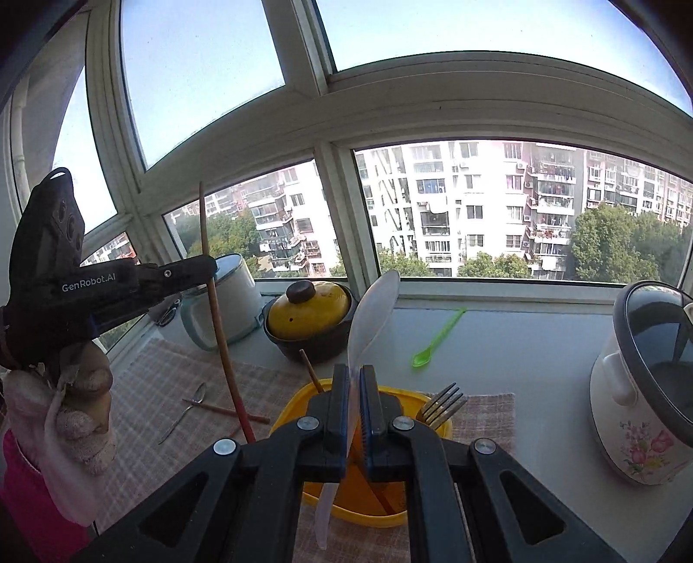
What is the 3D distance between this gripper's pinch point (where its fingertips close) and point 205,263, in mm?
126

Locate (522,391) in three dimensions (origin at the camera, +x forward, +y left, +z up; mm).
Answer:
(308, -249, -129)

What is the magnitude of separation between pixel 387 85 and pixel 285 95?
0.177 meters

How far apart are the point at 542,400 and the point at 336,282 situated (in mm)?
497

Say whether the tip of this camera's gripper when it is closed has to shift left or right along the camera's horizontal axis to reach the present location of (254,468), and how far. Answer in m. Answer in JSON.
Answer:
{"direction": "left", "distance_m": 0.028}

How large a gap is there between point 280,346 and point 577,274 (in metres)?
0.603

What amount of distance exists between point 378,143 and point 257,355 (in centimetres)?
45.8

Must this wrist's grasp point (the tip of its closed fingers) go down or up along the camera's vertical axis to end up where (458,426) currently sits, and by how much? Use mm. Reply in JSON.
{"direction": "down", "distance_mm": 125}

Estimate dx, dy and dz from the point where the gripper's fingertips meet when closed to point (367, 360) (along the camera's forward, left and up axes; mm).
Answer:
(310, -30, -62)

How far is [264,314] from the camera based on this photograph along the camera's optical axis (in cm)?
48.1

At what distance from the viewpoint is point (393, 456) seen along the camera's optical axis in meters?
0.068

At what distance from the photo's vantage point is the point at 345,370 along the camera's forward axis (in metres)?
0.112

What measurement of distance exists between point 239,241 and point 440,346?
56.5 centimetres

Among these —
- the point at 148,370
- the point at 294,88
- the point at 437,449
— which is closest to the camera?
the point at 437,449

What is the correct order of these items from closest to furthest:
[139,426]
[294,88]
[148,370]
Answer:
[294,88] < [139,426] < [148,370]

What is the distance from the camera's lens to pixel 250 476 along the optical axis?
0.062 m

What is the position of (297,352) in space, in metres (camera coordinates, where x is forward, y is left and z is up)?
(0.431, 0.085, -0.084)

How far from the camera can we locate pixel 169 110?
428mm

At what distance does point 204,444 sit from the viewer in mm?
348

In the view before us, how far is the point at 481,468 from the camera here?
56 mm

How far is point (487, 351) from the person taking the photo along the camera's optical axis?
0.389m

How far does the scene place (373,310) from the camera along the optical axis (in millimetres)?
137

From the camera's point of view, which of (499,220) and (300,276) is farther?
(300,276)

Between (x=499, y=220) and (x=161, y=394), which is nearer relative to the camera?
(x=499, y=220)

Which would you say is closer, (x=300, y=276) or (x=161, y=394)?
(x=161, y=394)

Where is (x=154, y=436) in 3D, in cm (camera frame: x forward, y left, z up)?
(36.7, 37.8, -26.3)

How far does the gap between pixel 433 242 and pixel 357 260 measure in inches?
6.06
